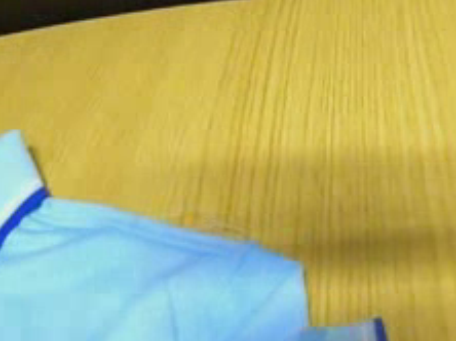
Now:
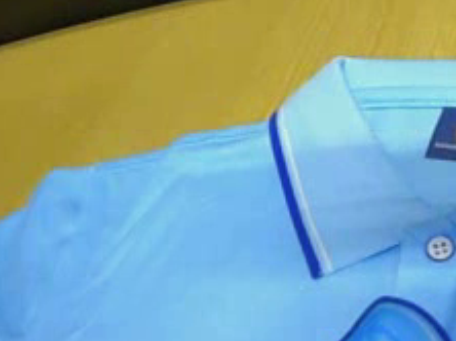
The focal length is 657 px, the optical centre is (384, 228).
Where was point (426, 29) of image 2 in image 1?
out of view
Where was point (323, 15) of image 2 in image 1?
out of view
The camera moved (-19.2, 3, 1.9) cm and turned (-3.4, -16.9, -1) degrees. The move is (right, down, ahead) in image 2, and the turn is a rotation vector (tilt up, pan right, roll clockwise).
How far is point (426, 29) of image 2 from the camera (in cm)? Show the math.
Same point in image 1: out of view, so can't triangulate
Depth ≈ 31.7 cm
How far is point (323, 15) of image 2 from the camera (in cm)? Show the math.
Same point in image 1: out of view, so can't triangulate
Depth ≈ 35.0 cm
